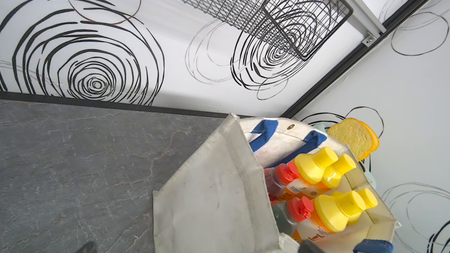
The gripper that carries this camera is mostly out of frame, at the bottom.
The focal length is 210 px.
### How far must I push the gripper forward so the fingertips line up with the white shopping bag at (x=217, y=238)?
10.5 cm

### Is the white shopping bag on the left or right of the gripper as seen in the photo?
right

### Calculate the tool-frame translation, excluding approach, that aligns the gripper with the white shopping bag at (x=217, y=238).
right: 2.3 cm; down: 13.2 cm

